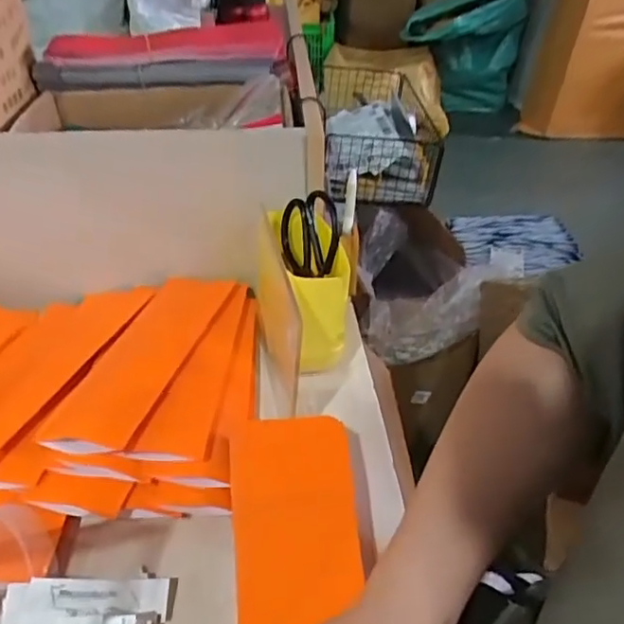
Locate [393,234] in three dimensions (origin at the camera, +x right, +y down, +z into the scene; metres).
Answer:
(0.175, -0.166, 1.315)

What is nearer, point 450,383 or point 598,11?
point 450,383

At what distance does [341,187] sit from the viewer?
0.770m

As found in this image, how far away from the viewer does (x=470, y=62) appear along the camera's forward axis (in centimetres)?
250.7

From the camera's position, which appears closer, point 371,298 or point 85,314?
point 85,314

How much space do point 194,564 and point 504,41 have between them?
2570 mm

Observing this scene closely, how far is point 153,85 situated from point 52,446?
487mm

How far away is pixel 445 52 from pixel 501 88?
0.325 metres

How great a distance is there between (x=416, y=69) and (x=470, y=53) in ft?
0.858

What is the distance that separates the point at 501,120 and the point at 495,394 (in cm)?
263.5

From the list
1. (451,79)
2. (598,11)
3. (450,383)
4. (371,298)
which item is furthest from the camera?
(451,79)

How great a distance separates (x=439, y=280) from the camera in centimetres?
127.2

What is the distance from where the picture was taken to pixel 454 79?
249.5 centimetres

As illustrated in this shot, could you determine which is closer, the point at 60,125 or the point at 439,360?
the point at 60,125

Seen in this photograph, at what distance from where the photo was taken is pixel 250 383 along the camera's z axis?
0.610m

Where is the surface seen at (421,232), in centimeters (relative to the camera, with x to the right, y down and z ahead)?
(22.5, -16.2, 125.4)

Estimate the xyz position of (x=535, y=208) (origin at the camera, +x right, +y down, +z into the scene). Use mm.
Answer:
(844, -389, 2314)

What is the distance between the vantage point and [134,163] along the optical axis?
25.28 inches

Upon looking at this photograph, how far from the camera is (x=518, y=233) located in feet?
4.875

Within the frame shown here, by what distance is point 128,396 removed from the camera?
0.547m

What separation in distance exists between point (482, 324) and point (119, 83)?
0.692 meters

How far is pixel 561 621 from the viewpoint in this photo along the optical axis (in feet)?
0.928

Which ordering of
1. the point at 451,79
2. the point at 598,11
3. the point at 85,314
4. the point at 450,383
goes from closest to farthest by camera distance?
the point at 85,314 < the point at 450,383 < the point at 598,11 < the point at 451,79
